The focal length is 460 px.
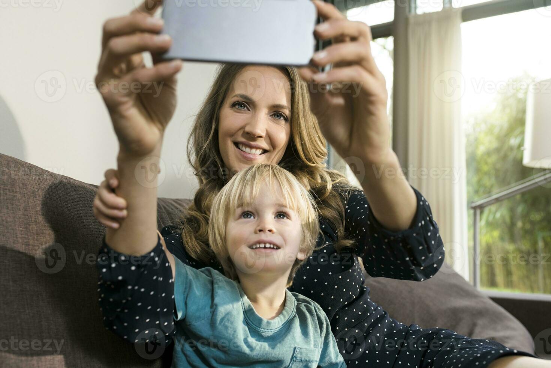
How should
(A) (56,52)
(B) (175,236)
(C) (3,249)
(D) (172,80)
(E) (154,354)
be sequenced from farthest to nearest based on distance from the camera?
(A) (56,52) → (B) (175,236) → (E) (154,354) → (C) (3,249) → (D) (172,80)

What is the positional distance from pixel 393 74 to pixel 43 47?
2634 mm

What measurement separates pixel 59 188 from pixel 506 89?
302 centimetres

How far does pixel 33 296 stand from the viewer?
29.3 inches

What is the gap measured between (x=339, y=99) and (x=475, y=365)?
0.53 metres

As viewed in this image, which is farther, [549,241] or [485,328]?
[549,241]

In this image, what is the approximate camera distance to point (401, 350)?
101 centimetres

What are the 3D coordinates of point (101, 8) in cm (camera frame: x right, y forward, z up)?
(-55, 147, 56)

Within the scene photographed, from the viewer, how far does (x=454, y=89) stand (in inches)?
125

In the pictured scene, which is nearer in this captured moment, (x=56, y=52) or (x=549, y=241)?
(x=56, y=52)

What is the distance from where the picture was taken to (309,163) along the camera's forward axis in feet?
4.09

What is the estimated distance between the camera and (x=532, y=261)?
297cm

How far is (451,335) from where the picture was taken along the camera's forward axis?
1.02m

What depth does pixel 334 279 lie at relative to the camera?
40.6 inches

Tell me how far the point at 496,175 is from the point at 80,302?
2.95 metres

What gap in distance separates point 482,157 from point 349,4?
1.56m

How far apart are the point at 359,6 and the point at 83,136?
284 centimetres

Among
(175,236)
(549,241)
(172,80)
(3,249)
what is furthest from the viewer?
(549,241)

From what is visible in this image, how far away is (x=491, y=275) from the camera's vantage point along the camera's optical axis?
10.1 feet

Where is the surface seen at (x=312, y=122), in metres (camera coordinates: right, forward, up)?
(0.10, 1.28, 0.17)

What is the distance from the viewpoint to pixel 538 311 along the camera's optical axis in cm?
179

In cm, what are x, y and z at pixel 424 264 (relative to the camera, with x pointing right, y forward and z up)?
(26, 82, -14)
